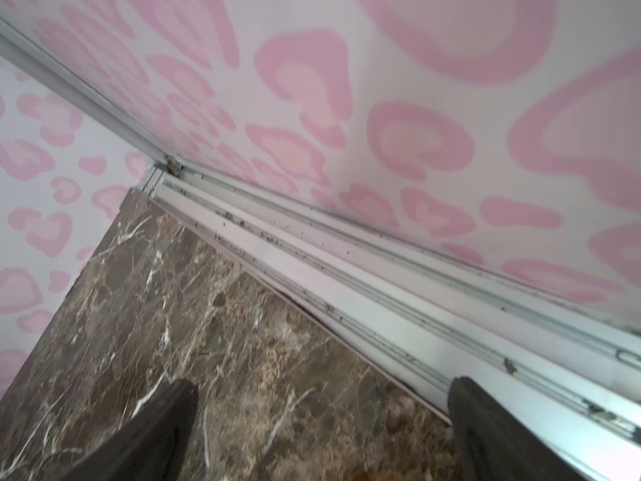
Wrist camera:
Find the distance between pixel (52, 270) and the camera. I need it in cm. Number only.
44.4
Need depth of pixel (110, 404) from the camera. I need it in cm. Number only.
29.8
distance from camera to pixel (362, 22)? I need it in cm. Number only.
10.1
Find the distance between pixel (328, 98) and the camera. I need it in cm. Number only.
14.6
